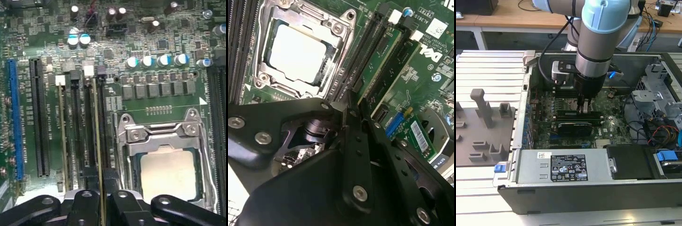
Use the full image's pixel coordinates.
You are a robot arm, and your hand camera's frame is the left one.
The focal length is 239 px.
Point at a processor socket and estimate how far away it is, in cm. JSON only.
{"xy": [164, 164], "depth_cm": 18.5}
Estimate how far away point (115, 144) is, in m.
0.189
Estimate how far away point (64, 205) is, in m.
0.102
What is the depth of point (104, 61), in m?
0.193
